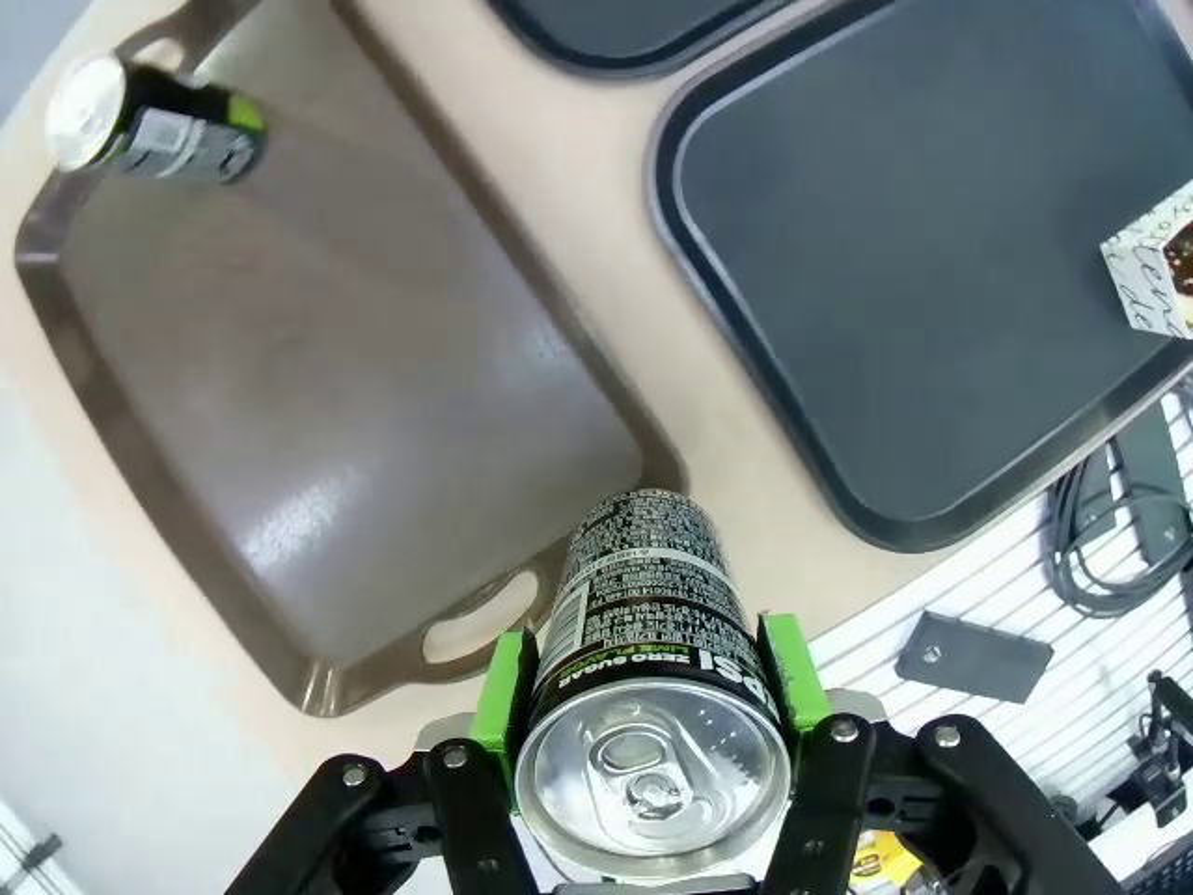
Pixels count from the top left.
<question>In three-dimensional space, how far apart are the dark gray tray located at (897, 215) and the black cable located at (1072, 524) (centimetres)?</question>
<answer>33.5 centimetres</answer>
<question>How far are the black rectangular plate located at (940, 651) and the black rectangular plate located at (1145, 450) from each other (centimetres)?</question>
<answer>24.9 centimetres</answer>
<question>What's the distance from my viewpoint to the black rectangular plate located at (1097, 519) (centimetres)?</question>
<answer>44.4 centimetres</answer>
